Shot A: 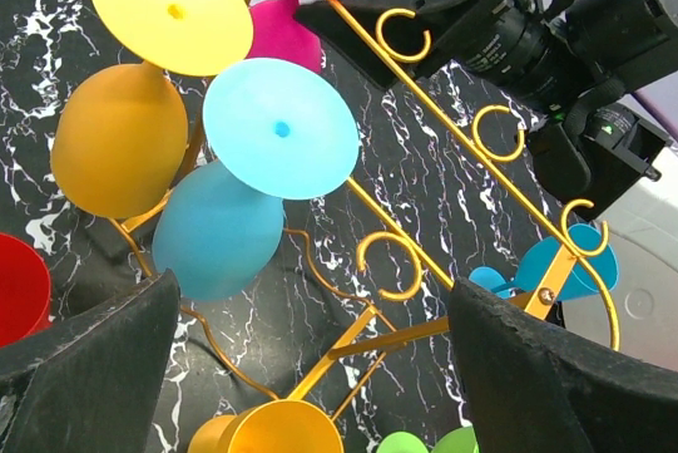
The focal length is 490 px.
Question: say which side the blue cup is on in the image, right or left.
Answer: Left

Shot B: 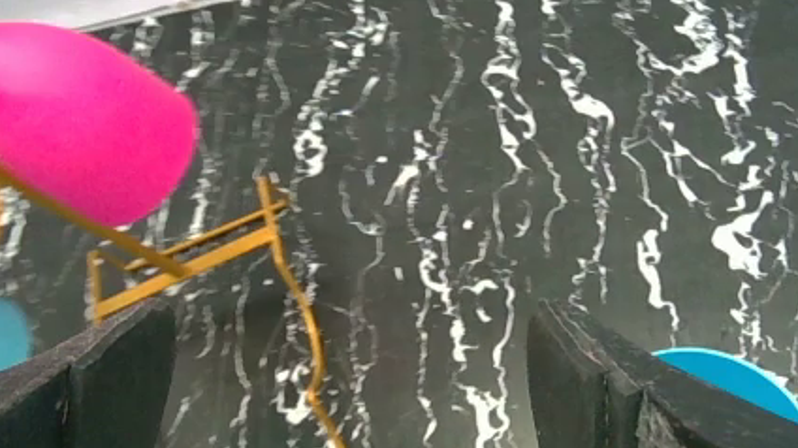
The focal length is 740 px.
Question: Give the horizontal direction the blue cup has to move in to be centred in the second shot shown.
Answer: Left

